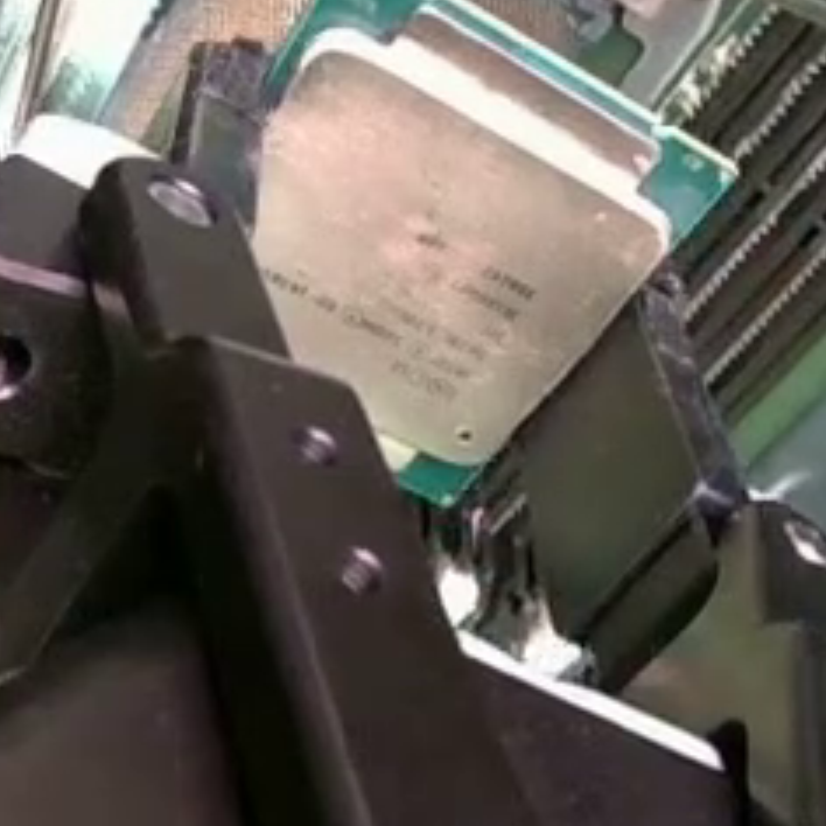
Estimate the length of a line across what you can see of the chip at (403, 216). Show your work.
Actual span ≈ 4.3 cm
Endpoints: (260, 124), (593, 339)
Span in the image = √((593 - 260)² + (339 - 124)²) = 396 px
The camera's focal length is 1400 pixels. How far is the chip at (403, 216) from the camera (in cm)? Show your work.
Distance from the camera = focal length · actual span / span in the image = 1400 · 4.3 / 396 = 15.2 cm
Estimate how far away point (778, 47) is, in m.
0.18
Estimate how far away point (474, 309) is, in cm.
15.1
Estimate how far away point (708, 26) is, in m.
0.18
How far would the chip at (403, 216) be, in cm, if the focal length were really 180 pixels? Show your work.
Distance from the camera = focal length · actual span / span in the image = 180 · 4.3 / 396 = 2.0 cm
